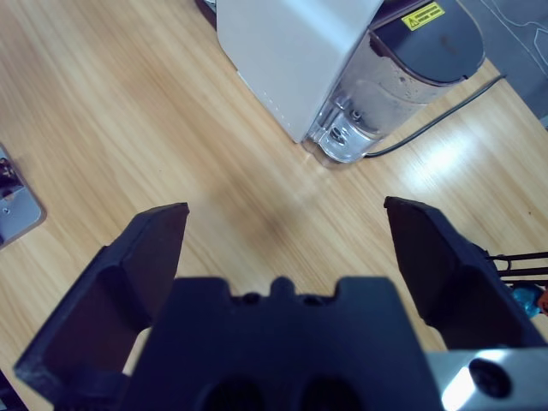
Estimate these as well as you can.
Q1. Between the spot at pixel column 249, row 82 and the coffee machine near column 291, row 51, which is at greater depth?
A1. The spot at pixel column 249, row 82.

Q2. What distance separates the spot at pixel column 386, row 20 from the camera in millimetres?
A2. 179 mm.

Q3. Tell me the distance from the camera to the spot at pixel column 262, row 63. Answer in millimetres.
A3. 282 mm.

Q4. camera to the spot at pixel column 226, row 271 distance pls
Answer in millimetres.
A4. 279 mm.

